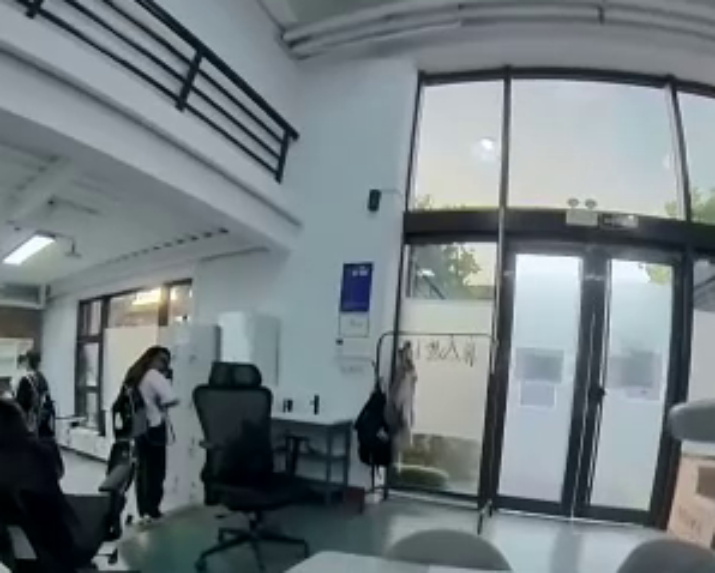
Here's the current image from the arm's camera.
### Estimate how far from the lens the surface at x=656, y=106 is.
2.79 metres.

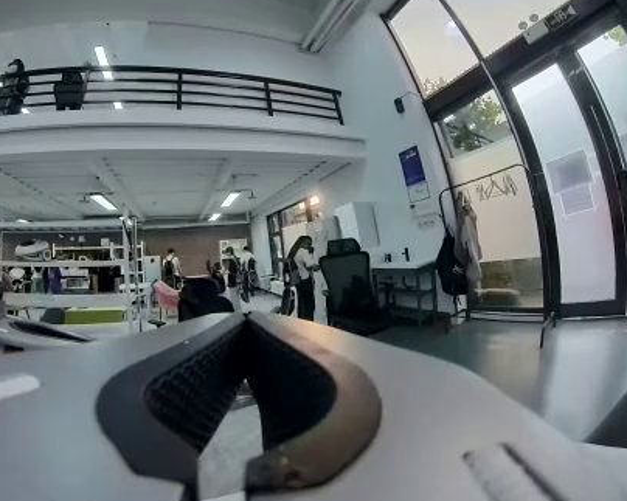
### Estimate how far from the lens the surface at x=432, y=42 is.
2.17 metres.

